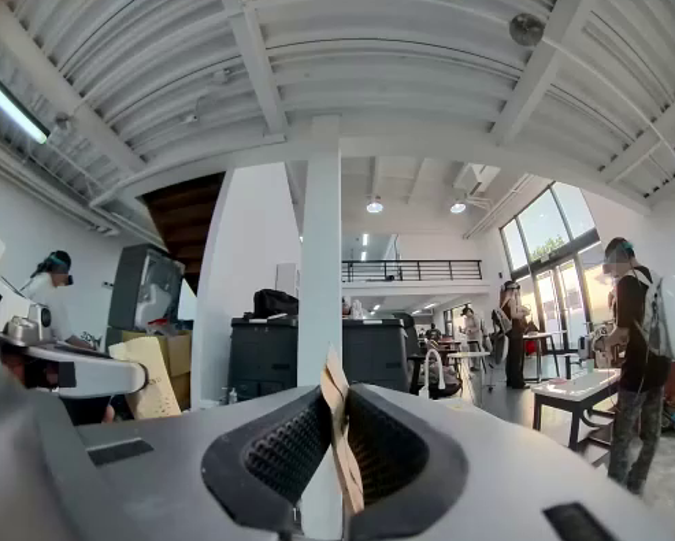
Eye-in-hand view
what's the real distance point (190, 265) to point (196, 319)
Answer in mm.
1617 millimetres or so.

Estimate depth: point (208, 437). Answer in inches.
The camera is 2.0 inches from point (208, 437).

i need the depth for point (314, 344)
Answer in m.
The camera is 0.959 metres from point (314, 344).

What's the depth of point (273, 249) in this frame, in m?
Depth: 2.611 metres.

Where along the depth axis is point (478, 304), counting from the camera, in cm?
The depth is 572.2 centimetres.

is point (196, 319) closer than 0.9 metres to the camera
nope

